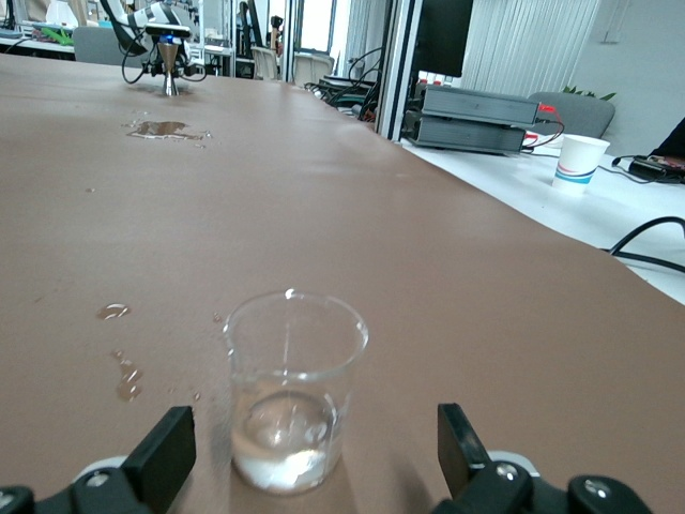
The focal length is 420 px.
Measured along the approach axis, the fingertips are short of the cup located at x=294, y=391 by 7 mm.
